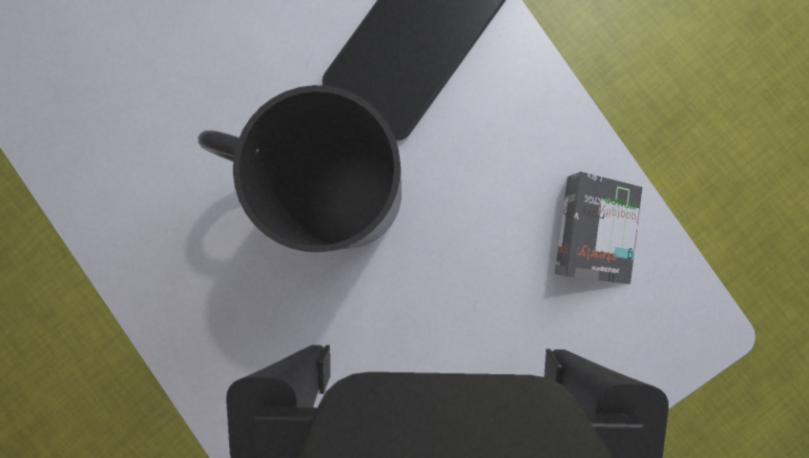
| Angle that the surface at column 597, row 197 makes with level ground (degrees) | 24 degrees |
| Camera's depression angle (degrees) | 89 degrees |
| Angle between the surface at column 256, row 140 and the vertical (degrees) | 0 degrees |
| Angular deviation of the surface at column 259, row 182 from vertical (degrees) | 0 degrees |
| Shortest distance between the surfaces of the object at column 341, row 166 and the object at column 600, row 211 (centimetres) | 11.2 cm |
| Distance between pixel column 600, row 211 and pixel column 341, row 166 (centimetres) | 17.6 cm |
